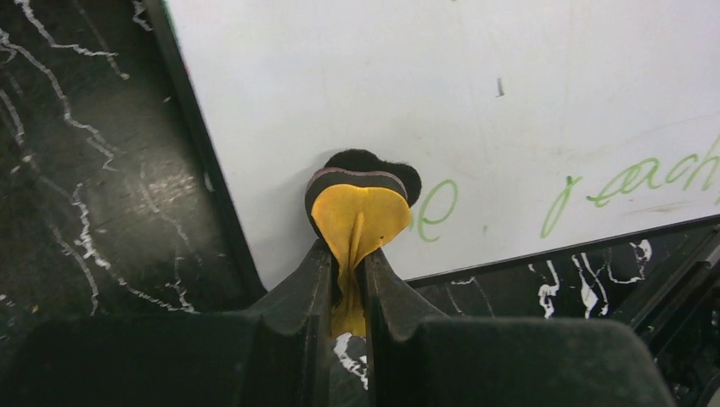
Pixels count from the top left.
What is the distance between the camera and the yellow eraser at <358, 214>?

0.118 metres.

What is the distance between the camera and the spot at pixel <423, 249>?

0.159 metres.

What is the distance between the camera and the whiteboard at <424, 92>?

0.125 metres.

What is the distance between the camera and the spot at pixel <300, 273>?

0.104 metres.

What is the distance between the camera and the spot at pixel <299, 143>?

0.129 metres.

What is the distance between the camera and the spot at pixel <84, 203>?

0.141 metres.

